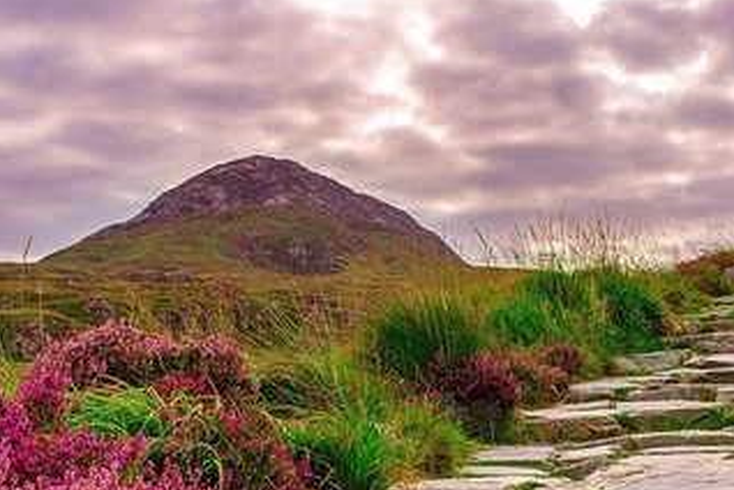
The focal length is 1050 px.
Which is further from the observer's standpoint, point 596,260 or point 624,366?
point 596,260

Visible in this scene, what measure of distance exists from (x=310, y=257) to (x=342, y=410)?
4.97m

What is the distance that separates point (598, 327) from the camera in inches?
486

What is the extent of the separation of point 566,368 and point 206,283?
3740 millimetres

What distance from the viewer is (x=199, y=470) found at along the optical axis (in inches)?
196

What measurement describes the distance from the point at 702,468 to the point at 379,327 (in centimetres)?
373

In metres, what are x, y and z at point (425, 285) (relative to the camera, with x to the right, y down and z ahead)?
(0.59, 0.40, 10.28)

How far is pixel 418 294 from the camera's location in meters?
9.88

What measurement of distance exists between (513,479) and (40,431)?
3.22 meters

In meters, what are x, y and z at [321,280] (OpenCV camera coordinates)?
(-0.43, 0.35, 10.37)

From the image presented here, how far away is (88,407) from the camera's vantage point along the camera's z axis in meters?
5.67

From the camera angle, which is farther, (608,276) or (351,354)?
(608,276)

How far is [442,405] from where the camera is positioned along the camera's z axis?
29.8ft

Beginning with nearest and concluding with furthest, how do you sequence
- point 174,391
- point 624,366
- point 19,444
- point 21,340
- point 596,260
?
point 19,444 → point 174,391 → point 21,340 → point 624,366 → point 596,260

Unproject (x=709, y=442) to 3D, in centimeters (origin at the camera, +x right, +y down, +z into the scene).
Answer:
(262, 151, 781)

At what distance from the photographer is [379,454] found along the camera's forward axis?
6.24 meters

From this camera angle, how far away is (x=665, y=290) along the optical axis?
15157 mm

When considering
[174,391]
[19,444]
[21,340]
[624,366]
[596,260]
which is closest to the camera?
[19,444]

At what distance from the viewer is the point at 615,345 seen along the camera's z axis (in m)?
12.3

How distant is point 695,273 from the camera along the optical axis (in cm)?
1714

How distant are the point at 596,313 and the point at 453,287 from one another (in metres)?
2.81

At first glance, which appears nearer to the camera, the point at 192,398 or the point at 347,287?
the point at 192,398

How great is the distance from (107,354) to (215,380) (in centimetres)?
69
